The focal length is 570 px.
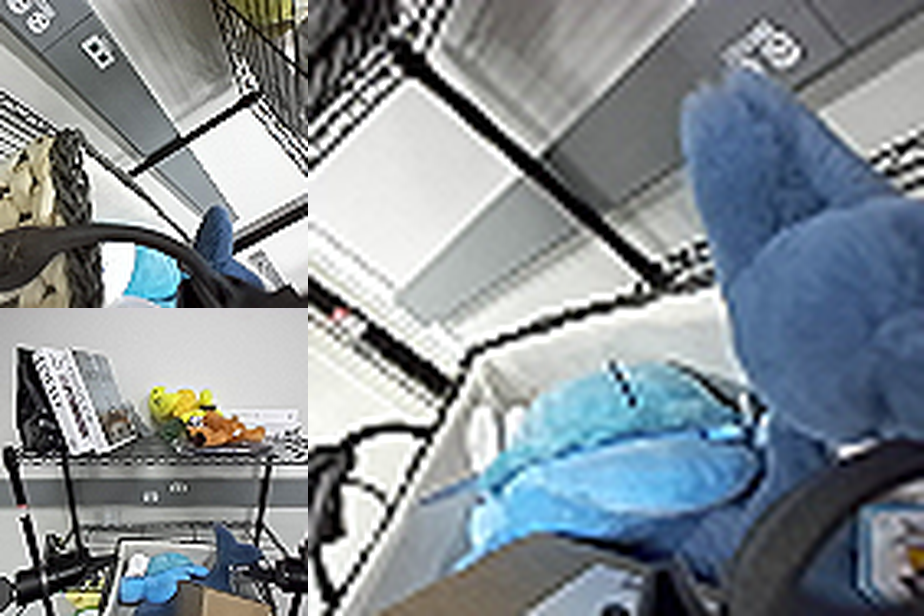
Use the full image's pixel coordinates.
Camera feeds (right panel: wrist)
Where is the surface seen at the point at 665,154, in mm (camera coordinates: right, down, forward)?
(49, -155, 577)

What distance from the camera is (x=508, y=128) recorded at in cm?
69.0

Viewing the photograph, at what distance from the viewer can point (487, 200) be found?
0.870 m

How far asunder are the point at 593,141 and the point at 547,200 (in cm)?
17.1

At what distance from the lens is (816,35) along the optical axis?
1.284 ft

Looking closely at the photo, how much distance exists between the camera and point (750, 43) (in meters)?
0.427

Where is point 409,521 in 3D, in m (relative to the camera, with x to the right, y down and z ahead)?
(-0.120, 0.124, 0.329)

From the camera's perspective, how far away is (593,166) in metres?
0.663

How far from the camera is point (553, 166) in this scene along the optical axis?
712mm

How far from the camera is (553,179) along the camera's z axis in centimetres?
73.0

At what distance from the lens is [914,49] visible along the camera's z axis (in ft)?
1.210

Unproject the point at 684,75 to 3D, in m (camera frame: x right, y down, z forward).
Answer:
(0.058, -0.197, 0.486)

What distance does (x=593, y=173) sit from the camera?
67.2 centimetres
